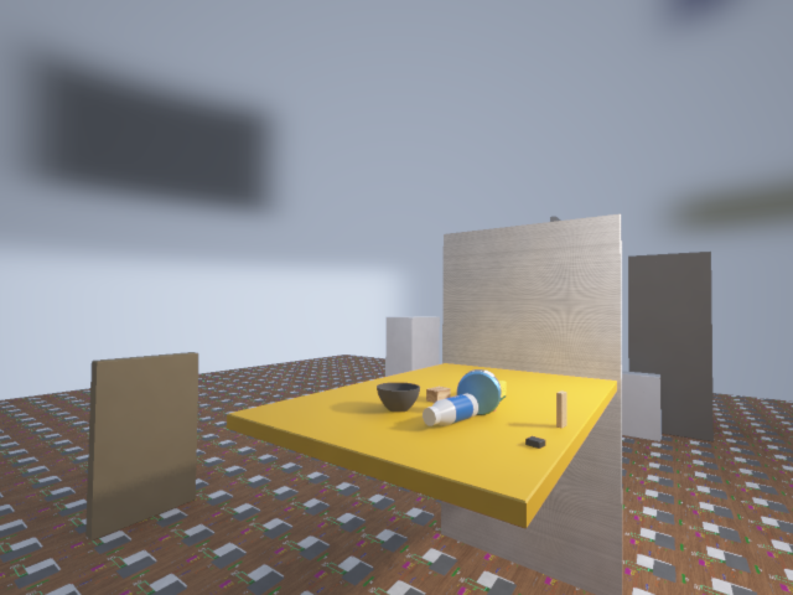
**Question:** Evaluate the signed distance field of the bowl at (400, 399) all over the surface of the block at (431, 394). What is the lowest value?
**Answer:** ~57 mm.

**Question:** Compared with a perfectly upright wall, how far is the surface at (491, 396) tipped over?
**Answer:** ~0°.

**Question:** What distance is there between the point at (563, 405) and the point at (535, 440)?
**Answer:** ~131 mm.

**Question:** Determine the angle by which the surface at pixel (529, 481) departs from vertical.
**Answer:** ~89°.

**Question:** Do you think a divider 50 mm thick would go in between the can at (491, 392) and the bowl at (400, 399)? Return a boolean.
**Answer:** True

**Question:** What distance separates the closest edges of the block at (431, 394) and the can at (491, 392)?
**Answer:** ~65 mm.

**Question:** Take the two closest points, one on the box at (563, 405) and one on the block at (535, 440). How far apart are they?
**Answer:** ~105 mm.

